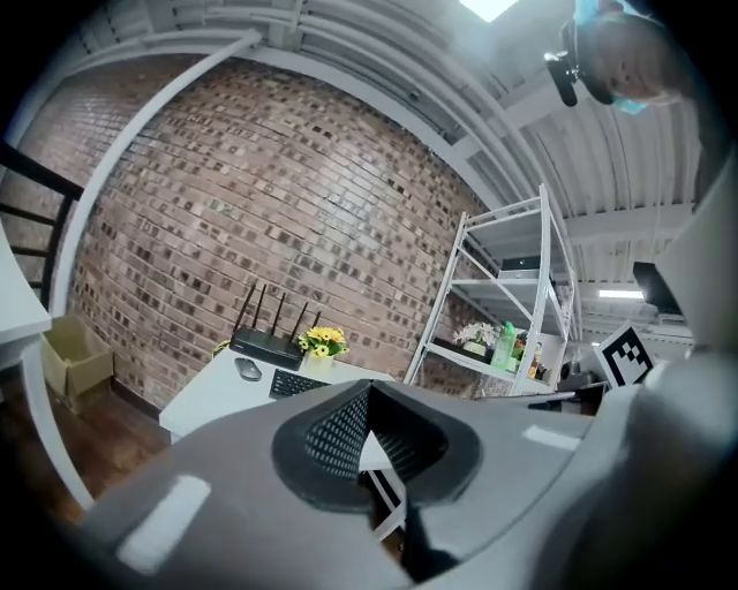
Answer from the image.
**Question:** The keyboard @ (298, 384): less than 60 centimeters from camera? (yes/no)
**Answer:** Yes.

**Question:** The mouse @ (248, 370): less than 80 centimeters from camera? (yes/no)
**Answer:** Yes.

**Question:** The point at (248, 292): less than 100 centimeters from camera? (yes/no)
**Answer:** Yes.

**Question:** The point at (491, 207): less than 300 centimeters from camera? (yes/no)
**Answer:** Yes.

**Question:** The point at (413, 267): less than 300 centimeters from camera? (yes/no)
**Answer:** Yes.

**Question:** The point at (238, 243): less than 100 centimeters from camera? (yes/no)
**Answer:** Yes.

